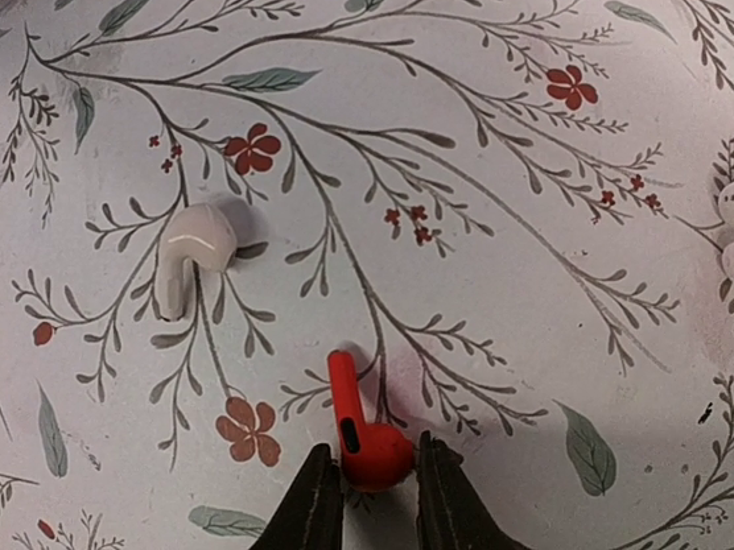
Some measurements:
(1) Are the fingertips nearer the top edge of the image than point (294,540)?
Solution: Yes.
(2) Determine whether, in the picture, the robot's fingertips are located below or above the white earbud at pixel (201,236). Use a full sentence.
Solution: The robot's fingertips appear below the white earbud at pixel (201,236) in the picture.
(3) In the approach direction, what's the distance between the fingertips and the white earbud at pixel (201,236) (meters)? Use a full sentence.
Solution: The forward distance from the fingertips along the gripper's pointing direction to the white earbud at pixel (201,236) is 0.028 m.
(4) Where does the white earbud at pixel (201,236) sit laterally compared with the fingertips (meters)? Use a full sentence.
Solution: The horizontal offset in the image from the tool tip to the white earbud at pixel (201,236) is 0.041 m to the left.
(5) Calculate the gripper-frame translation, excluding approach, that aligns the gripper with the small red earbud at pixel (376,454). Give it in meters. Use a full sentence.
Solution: You point straight at the small red earbud at pixel (376,454) after moving 0.000 m to the left and 0.006 m up.
